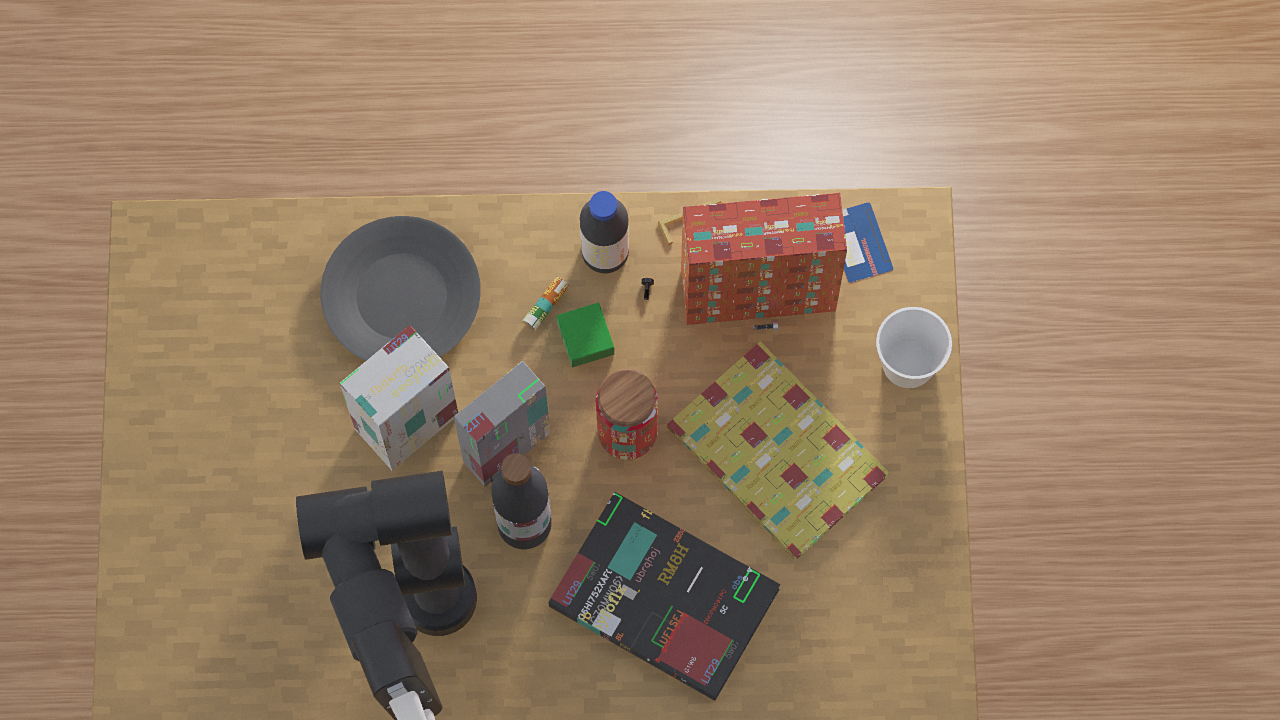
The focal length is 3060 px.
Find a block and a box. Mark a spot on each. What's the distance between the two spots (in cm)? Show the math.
Block: pixel (585, 334), depth ≈ 341.0 cm
Box: pixel (762, 258), depth ≈ 324.8 cm
Gap in the image plane ≈ 20.7 cm
Depth gap = 341.0 - 324.8 = 16.2 cm
Straight-line distance = sqrt(gap in the image plane^2 + depth gap^2) = sqrt(20.7^2 + 16.2^2) = 26.3 cm
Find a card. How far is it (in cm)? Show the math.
Location: (864, 244)
Edges: (850, 207), (870, 276)
Size in pixels = sqrt((870 - 850)^2 + (276 - 207)^2) = 72 px
True size ≈ 8.4 cm
Depth = focal length * true size / size in pixels = 3060 * 8.4 / 72 = 357.0 cm
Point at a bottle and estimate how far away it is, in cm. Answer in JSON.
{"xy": [604, 233], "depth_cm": 334.9}
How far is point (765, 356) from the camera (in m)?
3.416
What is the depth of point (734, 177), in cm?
435.0
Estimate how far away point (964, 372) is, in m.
4.262
